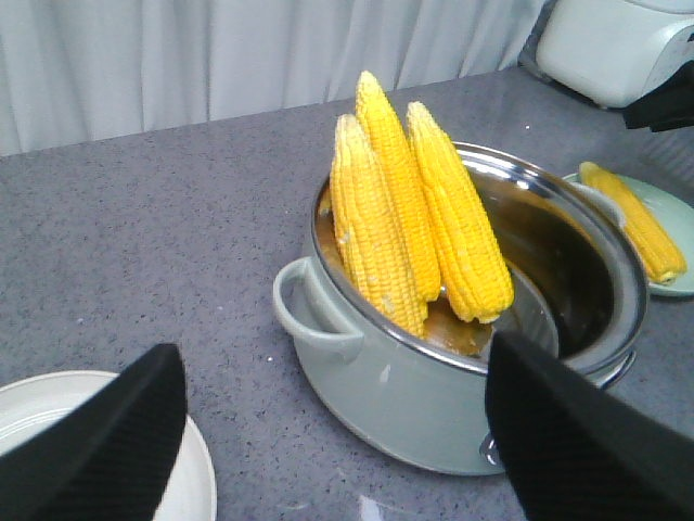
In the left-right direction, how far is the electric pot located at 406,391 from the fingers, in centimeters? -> 4.6cm to the right or so.
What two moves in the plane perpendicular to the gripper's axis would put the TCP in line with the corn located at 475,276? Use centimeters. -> Shift 11.2cm to the right and 10.7cm down.
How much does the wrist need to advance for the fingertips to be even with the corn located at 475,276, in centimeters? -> Roughly 27.2cm.
